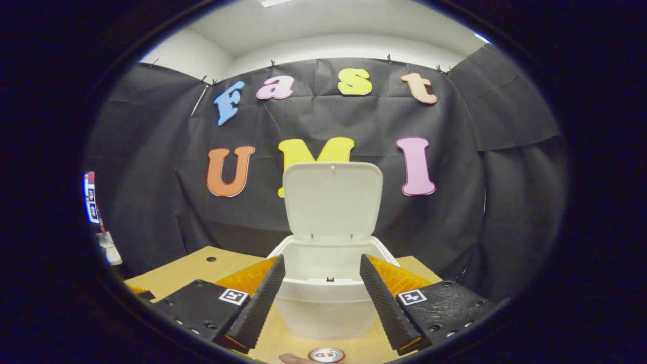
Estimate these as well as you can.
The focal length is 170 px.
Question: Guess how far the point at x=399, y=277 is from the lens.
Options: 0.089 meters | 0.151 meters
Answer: 0.089 meters

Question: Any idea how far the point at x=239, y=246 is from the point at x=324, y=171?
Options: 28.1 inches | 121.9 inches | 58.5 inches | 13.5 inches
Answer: 28.1 inches

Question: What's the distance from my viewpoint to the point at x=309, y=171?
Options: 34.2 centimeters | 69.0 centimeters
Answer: 34.2 centimeters

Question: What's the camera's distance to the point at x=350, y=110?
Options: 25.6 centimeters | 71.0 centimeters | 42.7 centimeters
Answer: 71.0 centimeters

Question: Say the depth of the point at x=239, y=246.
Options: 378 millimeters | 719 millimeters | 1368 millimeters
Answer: 719 millimeters

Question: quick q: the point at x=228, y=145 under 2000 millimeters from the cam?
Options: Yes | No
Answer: Yes

